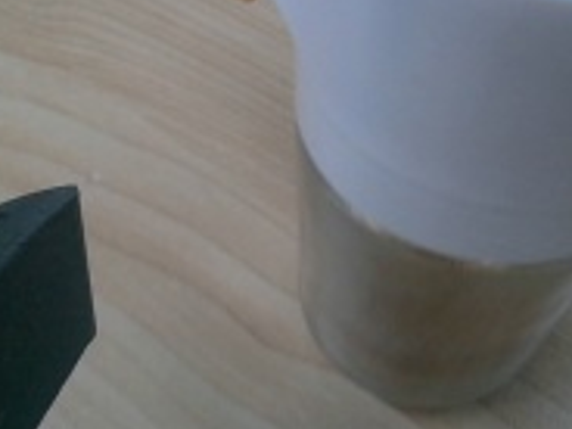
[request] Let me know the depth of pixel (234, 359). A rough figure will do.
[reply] About 17 centimeters from the camera.
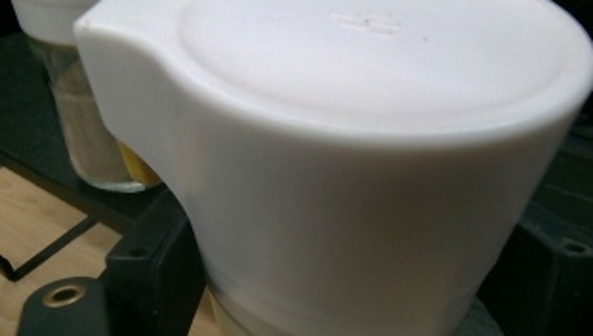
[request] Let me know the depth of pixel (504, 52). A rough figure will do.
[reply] About 6 centimeters from the camera.
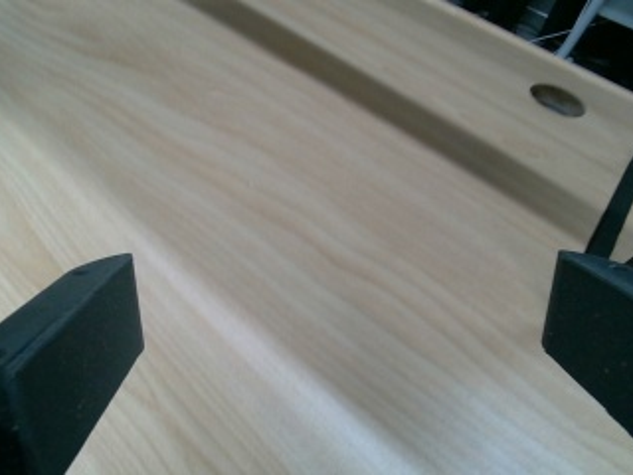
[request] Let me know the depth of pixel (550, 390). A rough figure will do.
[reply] About 19 centimeters from the camera.
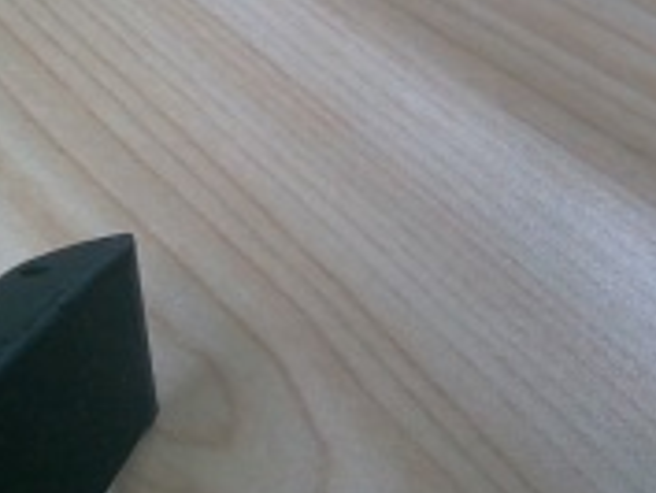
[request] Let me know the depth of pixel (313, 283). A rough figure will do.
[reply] About 12 centimeters from the camera.
